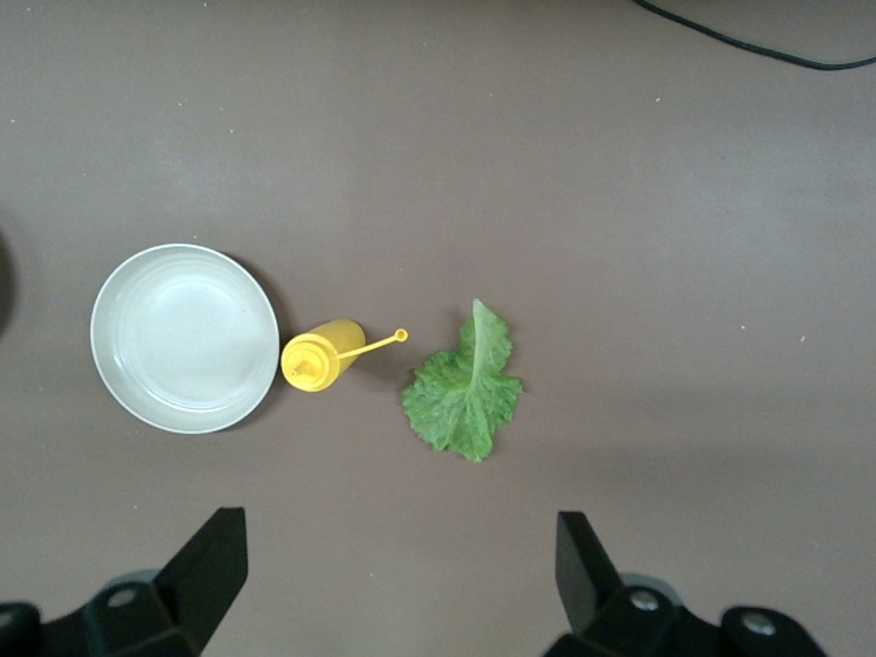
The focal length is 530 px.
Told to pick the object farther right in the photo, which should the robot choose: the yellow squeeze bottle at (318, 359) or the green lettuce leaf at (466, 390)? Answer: the green lettuce leaf
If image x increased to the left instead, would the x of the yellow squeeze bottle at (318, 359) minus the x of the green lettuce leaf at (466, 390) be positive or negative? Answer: positive
